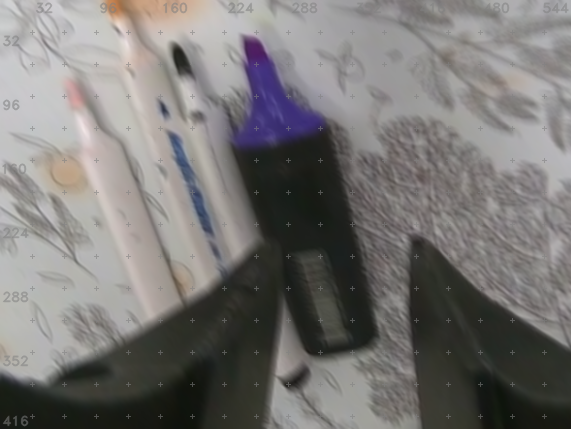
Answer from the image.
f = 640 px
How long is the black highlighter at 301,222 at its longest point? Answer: 9.9cm.
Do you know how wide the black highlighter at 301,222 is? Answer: 2.6cm.
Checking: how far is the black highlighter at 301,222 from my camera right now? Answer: 17.6cm.
